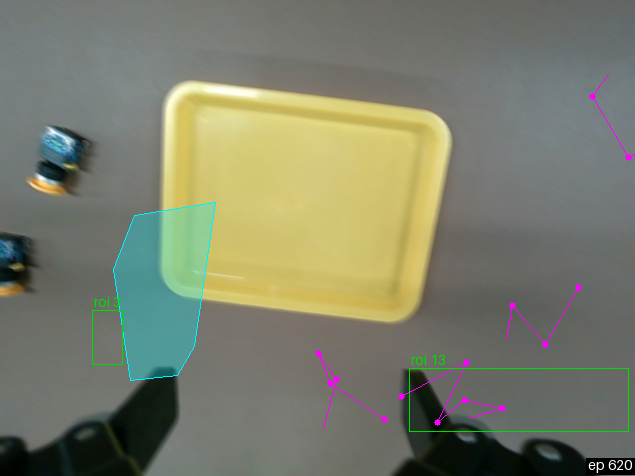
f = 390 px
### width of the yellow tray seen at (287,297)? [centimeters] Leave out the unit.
33.3

